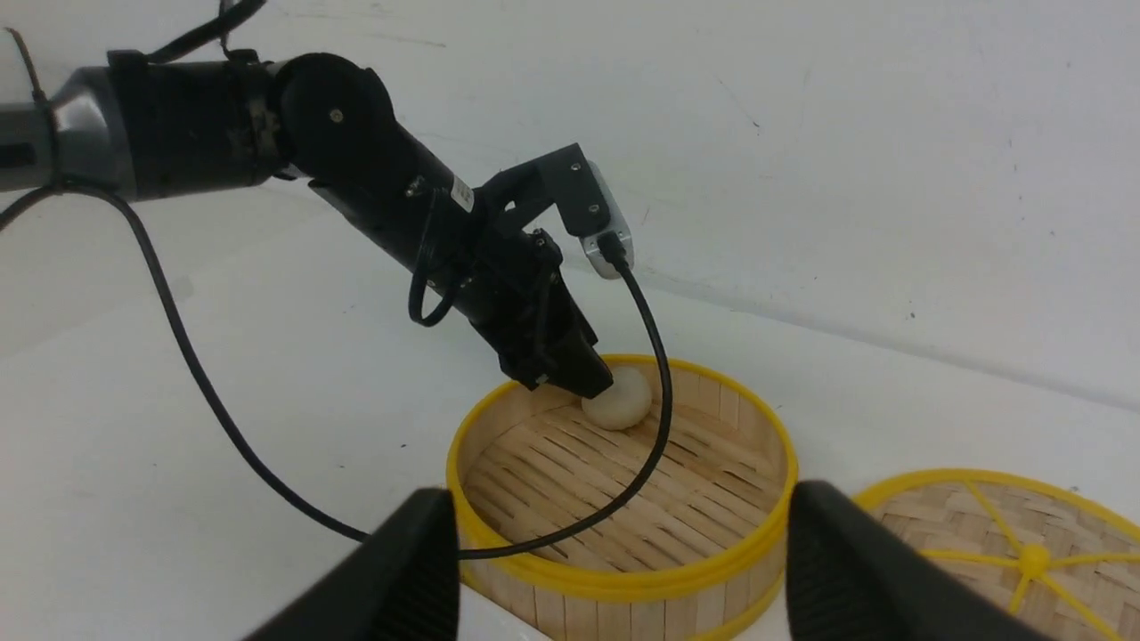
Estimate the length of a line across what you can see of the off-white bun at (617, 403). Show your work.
True size ≈ 5.1 cm
Edges: (596, 424), (645, 377)
Size in pixels = √((645 - 596)² + (424 - 377)²) = 68 px
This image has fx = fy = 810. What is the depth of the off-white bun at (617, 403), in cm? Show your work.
Depth = focal length × true size / size in pixels = 810 × 5.1 / 68 = 60.8 cm
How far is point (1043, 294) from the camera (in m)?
0.664
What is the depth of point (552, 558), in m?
0.504
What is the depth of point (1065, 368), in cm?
68.1
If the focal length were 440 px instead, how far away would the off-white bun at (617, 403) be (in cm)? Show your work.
Depth = focal length × true size / size in pixels = 440 × 5.1 / 68 = 33.0 cm
